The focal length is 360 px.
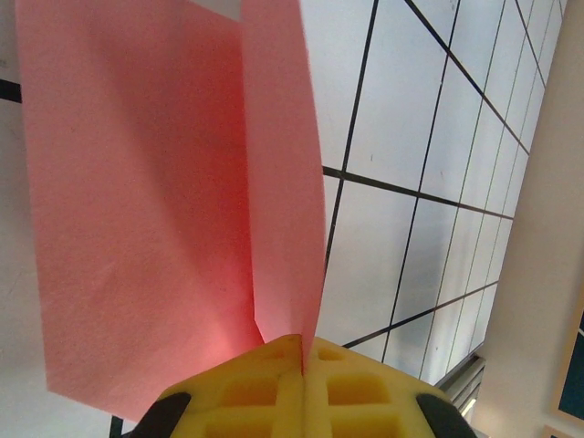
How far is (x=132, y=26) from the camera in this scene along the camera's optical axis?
3.69 inches

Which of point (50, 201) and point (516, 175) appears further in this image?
point (516, 175)

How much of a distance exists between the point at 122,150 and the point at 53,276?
3.7 cm

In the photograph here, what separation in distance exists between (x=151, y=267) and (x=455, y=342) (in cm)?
42.6

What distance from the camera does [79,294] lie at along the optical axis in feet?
0.32

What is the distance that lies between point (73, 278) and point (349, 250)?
0.14m

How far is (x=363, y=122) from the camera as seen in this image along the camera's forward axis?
0.18 m

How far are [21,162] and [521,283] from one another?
689mm

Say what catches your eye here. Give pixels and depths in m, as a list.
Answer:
- sheet (138, 228): 0.106 m

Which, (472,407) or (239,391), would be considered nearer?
(239,391)

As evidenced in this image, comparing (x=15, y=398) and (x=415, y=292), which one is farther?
(x=415, y=292)

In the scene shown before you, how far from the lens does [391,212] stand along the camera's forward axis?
0.23 metres

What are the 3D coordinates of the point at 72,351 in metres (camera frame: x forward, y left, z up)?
(0.099, 0.060, -0.036)

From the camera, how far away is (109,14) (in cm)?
8.9

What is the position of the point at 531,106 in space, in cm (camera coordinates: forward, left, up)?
(49.2, -33.2, 15.8)

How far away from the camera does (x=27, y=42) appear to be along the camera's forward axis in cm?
7.9

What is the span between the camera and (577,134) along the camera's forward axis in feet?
1.82

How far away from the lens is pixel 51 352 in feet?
0.31
